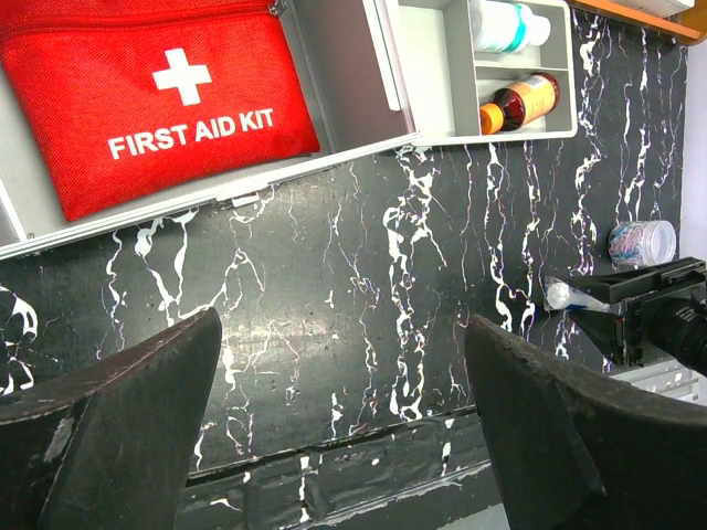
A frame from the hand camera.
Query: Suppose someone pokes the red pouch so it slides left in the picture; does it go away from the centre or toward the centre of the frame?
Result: away from the centre
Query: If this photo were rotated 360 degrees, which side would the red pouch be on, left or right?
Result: left
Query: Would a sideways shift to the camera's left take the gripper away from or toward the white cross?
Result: toward
